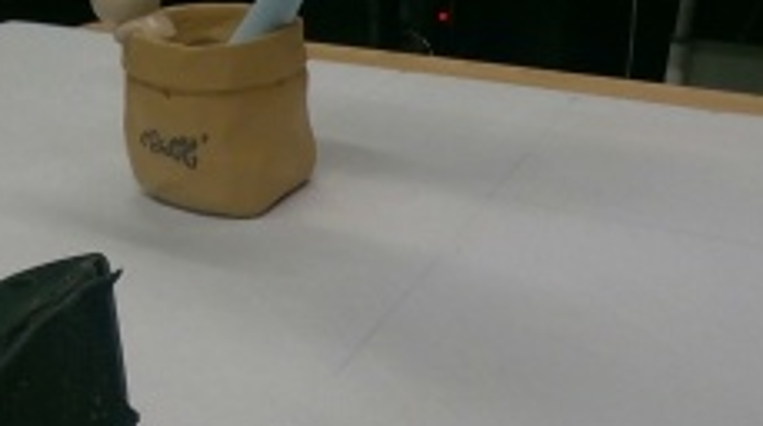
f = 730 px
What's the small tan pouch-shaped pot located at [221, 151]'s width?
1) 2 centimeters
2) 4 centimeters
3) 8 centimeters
3)
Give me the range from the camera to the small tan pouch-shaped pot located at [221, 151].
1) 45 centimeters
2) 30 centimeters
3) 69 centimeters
2)
